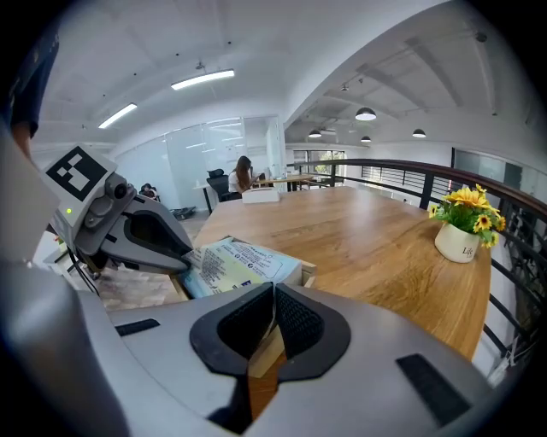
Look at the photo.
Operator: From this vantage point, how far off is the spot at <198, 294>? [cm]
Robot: Roughly 12 cm.
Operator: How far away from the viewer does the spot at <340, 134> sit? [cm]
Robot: Roughly 459 cm.
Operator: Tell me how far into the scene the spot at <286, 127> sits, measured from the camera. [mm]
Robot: Roughly 3209 mm.
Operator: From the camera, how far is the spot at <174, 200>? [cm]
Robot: Roughly 308 cm.
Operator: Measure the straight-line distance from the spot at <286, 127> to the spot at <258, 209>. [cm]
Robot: Roughly 369 cm.
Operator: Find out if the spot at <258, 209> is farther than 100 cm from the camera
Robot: No.
